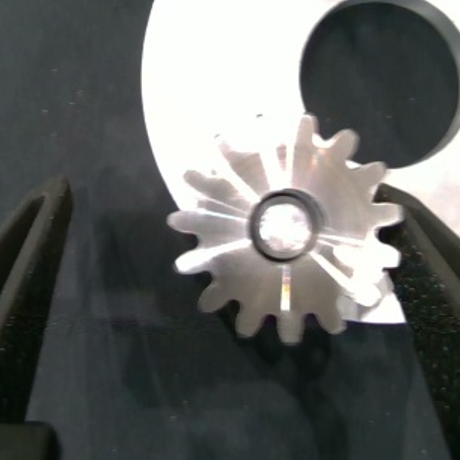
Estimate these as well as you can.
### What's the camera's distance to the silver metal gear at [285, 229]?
0.102 meters

